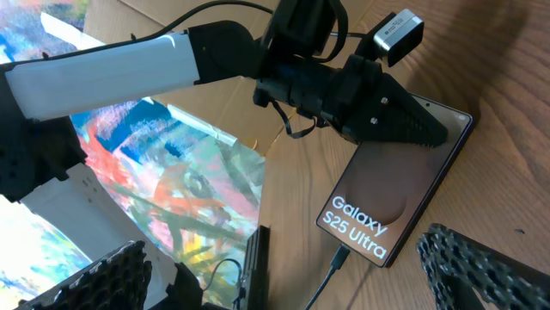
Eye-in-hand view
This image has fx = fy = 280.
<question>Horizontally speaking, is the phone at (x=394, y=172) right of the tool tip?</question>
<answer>Yes</answer>
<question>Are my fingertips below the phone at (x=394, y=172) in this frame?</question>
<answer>Yes</answer>
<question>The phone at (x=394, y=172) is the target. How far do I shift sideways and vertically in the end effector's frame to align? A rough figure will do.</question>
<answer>Right 0.11 m, then down 0.05 m</answer>
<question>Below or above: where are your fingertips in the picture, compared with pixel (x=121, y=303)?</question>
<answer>Above</answer>
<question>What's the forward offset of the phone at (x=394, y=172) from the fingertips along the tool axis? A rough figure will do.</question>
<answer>0.16 m</answer>
